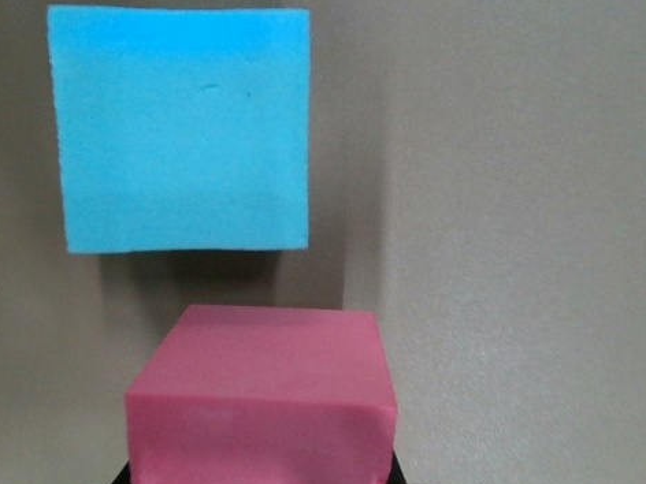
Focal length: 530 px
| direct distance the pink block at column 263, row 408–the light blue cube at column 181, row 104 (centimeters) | 7.4 |
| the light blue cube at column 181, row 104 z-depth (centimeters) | 12.8 |
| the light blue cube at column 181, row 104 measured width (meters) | 0.060 |
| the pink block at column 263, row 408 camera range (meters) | 0.112 |
